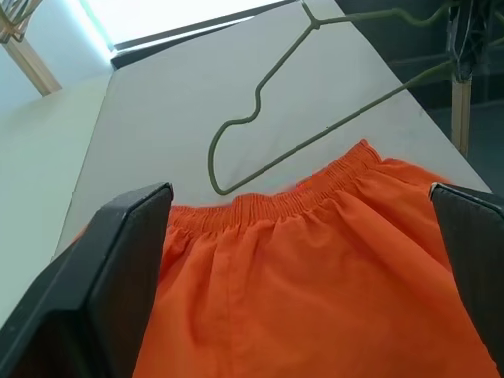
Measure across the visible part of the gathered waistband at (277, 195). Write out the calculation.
True size ≈ 17.4 cm
Edges: (184, 228), (380, 159)
Apparent size = √((380 - 184)² + (228 - 159)²) = 208 px
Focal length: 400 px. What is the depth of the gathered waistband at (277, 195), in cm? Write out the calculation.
Depth = focal length × true size / apparent size = 400 × 17.4 / 208 = 33.5 cm
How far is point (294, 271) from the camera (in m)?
0.271
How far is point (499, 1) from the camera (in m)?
0.293
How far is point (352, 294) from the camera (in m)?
0.247
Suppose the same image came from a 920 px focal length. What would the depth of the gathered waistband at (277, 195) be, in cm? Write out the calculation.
Depth = focal length × true size / apparent size = 920 × 17.4 / 208 = 77.0 cm
